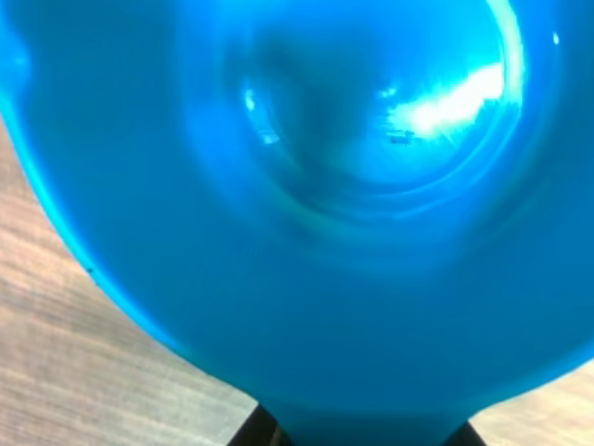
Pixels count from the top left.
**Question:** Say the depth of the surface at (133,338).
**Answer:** 14.2 cm

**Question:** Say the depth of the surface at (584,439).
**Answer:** 12.5 cm

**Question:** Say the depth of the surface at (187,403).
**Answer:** 14.4 cm

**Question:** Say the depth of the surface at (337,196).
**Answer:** 10.9 cm

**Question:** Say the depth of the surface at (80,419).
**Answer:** 15.1 cm

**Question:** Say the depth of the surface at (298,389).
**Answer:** 7.2 cm

